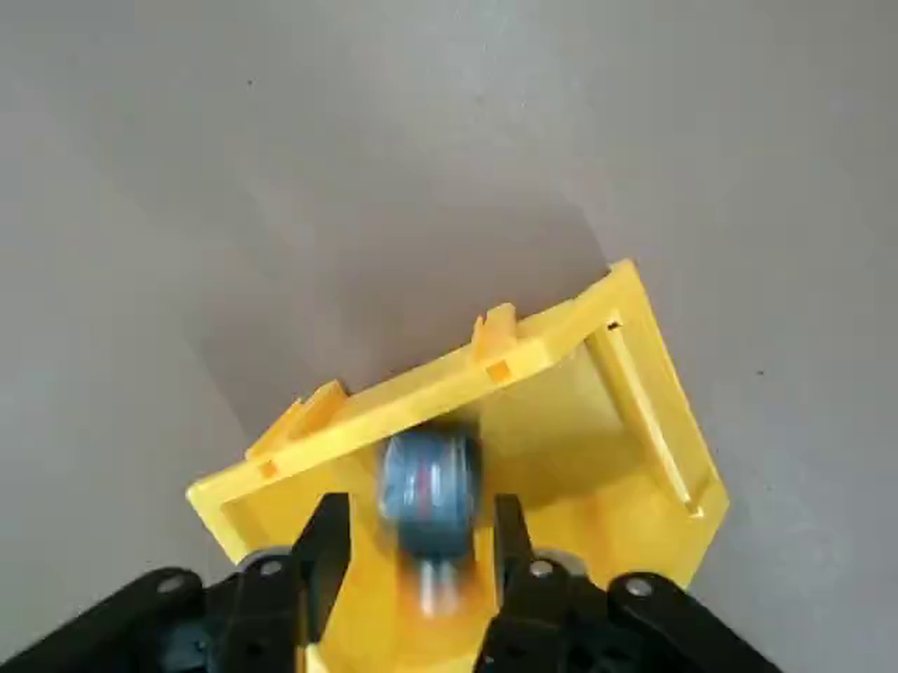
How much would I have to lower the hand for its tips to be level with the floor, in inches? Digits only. 4.1
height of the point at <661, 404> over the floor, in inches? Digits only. 1.6
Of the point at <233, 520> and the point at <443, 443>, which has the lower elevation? point at <443, 443>
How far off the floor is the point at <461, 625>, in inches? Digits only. 2.6
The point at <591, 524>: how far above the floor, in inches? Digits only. 1.1
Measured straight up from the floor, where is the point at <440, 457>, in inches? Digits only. 1.7
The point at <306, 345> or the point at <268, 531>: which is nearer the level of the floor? point at <306, 345>
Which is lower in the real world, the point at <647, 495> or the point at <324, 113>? point at <324, 113>
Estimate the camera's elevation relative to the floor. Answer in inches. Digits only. 9.5
